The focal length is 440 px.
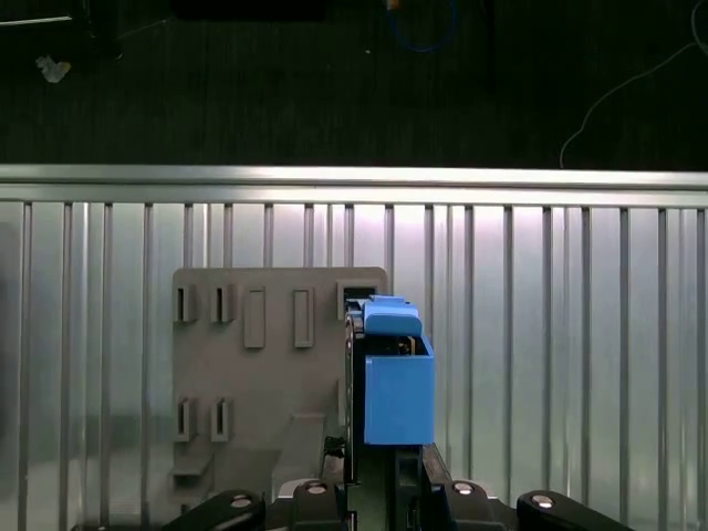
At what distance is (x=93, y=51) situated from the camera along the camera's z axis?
3.983ft

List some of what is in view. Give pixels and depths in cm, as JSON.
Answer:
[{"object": "fixture plate", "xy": [267, 366], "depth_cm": 41.8}, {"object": "disk", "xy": [393, 387], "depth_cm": 11.8}]

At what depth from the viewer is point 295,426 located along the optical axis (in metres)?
0.39

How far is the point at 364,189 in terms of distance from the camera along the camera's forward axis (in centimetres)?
43.0

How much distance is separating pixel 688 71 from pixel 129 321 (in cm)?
158.0

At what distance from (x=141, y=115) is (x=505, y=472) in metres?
1.26

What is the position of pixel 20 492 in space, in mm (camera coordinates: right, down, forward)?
(-326, 217, 423)

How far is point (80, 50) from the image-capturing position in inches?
47.75

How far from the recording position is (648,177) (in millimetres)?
434

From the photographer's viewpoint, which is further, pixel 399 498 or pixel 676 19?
pixel 676 19

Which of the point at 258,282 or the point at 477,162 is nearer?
the point at 258,282

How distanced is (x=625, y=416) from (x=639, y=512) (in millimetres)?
98

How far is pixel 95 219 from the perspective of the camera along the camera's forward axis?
0.42 meters

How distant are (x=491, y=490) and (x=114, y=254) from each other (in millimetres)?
439

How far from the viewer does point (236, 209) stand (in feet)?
1.40

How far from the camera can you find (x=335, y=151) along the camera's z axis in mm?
1227

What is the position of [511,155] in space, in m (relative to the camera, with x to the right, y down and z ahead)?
(0.446, -0.328, 1.236)
